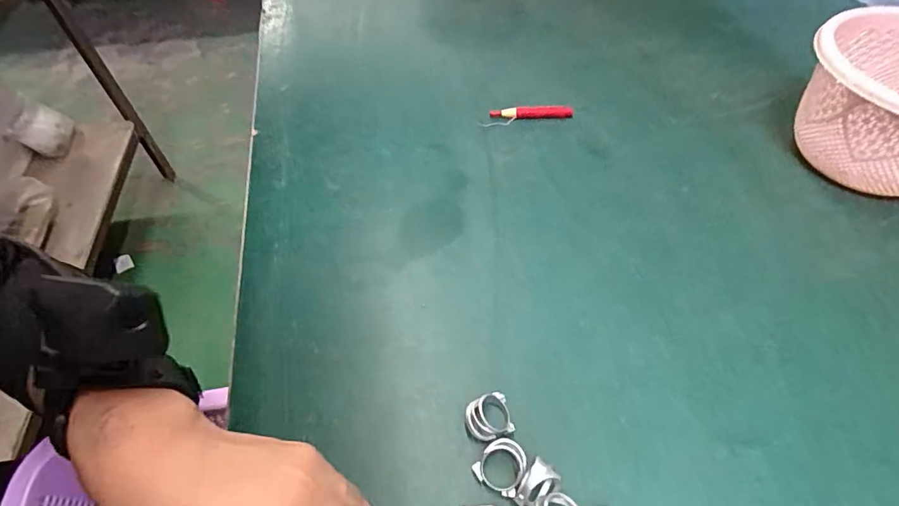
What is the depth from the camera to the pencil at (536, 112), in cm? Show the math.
Edges: (489, 113), (573, 112)
True span across the view ≈ 7.6 cm
Apparent span = √((573 - 489)² + (113 - 112)²) = 84 px
Focal length ≈ 470 px
Distance = focal length × true span / apparent span = 470 × 7.6 / 84 = 42.5 cm
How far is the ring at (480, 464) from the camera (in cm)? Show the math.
Edges: (516, 442), (489, 488)
True span across the view ≈ 2.7 cm
Apparent span = √((516 - 489)² + (488 - 442)²) = 53 px
Distance = focal length × true span / apparent span = 470 × 2.7 / 53 = 23.9 cm
